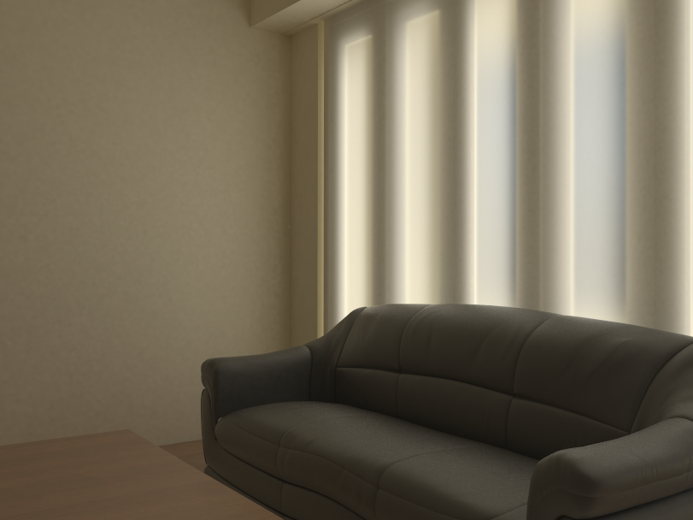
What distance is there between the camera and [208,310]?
186 inches

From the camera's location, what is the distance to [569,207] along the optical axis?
10.2 feet

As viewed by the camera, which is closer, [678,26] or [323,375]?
[678,26]

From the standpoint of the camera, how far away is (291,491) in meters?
2.93

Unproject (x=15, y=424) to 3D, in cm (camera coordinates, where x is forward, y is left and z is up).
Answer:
(411, 178, -88)

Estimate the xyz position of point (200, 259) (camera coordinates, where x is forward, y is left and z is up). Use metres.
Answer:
(4.69, 0.90, 0.00)

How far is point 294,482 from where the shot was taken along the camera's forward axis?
2915 millimetres

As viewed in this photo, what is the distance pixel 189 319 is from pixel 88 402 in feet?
2.45

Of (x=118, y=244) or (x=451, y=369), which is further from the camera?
(x=118, y=244)

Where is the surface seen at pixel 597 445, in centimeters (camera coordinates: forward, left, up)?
(196, -65, -48)

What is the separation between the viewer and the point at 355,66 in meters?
4.38

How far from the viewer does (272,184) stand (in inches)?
196

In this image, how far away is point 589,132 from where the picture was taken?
119 inches

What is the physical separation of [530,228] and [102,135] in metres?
2.51

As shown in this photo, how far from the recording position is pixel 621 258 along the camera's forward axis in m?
2.89

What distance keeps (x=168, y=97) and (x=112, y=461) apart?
271 cm

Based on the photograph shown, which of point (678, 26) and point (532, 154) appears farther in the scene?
point (532, 154)

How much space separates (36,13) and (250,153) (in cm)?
146

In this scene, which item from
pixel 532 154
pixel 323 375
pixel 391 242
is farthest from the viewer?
pixel 391 242

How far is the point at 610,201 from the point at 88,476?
2100 mm

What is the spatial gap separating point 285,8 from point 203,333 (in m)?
2.03

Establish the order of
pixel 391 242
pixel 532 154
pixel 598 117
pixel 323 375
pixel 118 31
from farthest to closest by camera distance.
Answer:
pixel 118 31
pixel 391 242
pixel 323 375
pixel 532 154
pixel 598 117

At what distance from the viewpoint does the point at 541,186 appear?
322cm
